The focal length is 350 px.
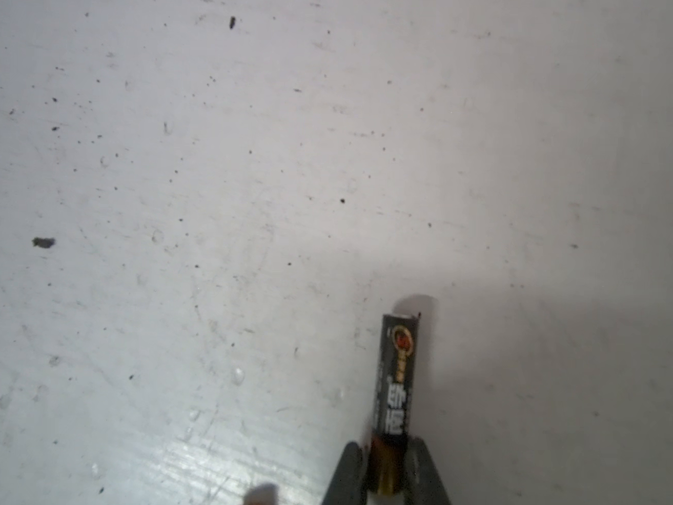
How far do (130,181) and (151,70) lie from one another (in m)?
0.035

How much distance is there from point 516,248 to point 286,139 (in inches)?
2.98

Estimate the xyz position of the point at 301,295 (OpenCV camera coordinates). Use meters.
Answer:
(-0.009, 0.012, 0.106)

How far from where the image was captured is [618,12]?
9.2 cm

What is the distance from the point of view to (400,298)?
0.324 ft

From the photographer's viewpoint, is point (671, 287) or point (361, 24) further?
point (361, 24)

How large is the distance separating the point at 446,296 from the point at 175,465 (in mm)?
94

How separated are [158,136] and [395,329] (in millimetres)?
96

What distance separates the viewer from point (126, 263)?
0.121m

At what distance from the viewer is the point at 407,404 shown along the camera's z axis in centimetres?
9.1

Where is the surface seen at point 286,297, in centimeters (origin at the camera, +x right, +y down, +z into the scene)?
(-1.4, 1.3, 10.7)

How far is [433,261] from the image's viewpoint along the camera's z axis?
97mm

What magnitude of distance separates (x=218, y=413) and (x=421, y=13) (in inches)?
5.11

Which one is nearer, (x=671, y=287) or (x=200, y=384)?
(x=671, y=287)

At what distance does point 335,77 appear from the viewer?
0.110 m

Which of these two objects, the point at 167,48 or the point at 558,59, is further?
the point at 167,48

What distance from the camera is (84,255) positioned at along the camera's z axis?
0.409 ft

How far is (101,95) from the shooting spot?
130 millimetres

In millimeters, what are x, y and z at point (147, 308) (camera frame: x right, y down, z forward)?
(-58, 17, 117)

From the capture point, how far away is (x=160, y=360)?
0.115 meters

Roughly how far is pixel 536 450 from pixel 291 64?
129 millimetres
